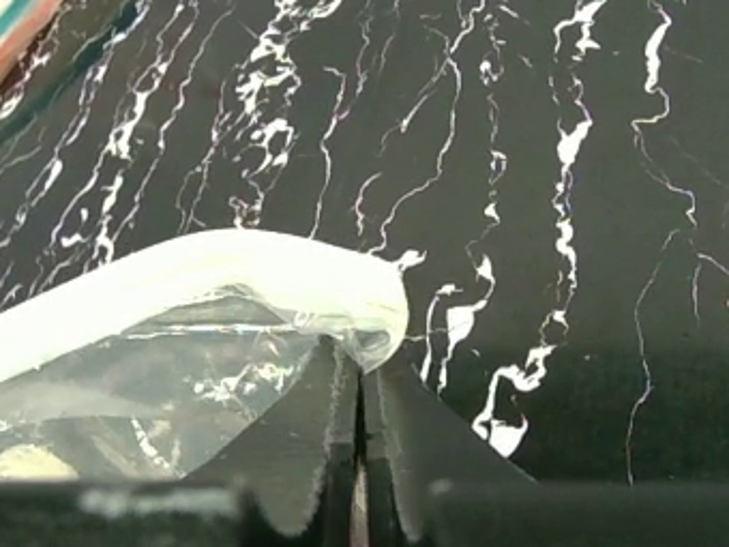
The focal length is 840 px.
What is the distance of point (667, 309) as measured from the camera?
0.347 metres

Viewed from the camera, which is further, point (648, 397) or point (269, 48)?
point (269, 48)

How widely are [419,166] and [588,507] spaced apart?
422mm

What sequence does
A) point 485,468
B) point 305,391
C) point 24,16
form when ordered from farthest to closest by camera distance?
point 24,16, point 305,391, point 485,468

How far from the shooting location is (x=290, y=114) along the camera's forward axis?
0.520m

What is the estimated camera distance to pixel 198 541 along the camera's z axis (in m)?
0.034

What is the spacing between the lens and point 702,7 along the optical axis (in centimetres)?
43.0

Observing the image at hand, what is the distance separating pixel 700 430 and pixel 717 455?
0.037 feet

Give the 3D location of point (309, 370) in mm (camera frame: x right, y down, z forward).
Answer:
(-8, 13, 118)

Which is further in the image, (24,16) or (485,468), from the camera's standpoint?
(24,16)

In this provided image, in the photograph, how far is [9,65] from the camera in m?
0.709

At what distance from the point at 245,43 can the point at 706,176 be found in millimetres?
340

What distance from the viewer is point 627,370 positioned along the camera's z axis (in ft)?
1.117

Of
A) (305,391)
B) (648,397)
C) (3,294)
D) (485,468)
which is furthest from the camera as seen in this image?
(3,294)

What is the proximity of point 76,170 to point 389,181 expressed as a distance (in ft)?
0.825

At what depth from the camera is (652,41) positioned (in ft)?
1.413

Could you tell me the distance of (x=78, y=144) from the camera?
23.65 inches

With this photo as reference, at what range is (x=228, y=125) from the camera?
1.770 ft

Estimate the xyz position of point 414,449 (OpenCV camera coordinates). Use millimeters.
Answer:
(5, 18, 89)

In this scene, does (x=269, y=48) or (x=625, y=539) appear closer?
(x=625, y=539)

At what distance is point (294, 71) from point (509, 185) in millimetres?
192

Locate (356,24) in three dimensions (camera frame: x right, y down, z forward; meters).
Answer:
(-0.005, -0.163, 0.543)

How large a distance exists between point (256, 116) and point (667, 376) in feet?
1.012
